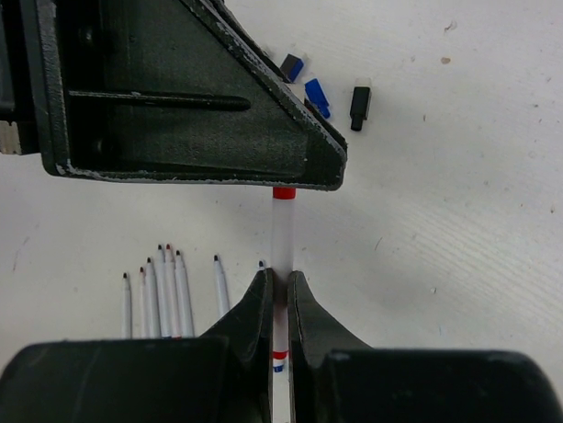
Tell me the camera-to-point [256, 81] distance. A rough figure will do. about 105 mm
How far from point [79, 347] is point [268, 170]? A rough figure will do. about 82 mm
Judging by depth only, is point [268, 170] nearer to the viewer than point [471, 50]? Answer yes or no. yes
